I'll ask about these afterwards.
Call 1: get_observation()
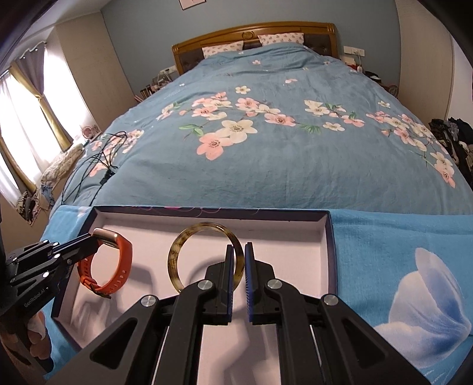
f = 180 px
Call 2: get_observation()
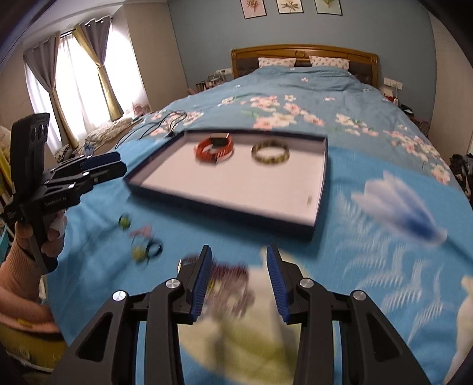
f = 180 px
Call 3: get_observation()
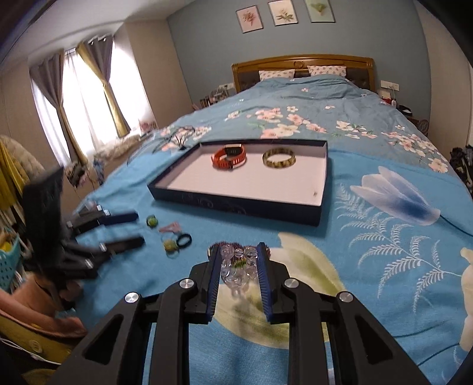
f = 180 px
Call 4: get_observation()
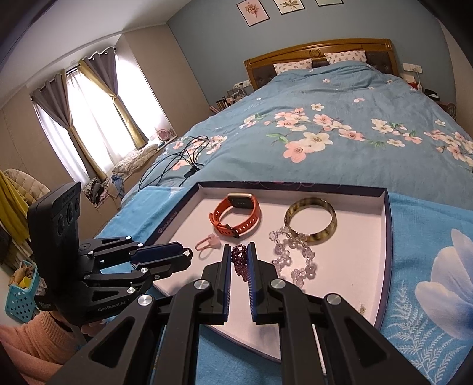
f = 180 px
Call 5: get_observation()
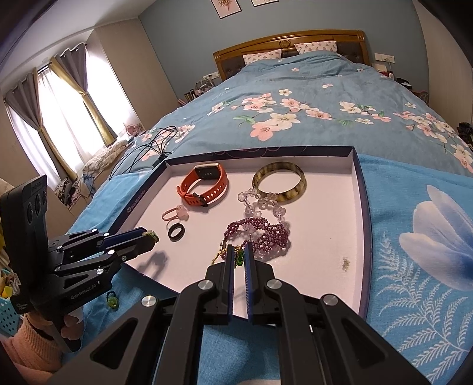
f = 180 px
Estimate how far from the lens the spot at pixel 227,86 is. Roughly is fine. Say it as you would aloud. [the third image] Two hundred thirty-five centimetres.
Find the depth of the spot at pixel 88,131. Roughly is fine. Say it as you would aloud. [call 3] One hundred seventy-six centimetres.
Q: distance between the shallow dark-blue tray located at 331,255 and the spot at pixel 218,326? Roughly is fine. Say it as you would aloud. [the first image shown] Ten centimetres.
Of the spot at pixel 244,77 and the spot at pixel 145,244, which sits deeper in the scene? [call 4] The spot at pixel 244,77.
